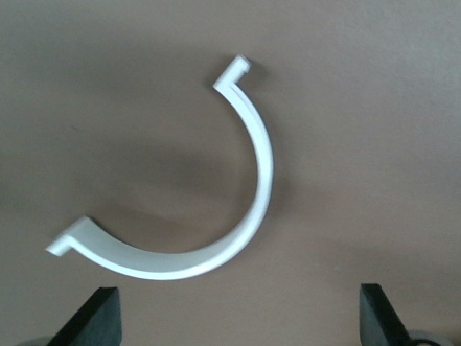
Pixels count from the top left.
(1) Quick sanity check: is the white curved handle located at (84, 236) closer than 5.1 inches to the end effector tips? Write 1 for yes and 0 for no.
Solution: 0
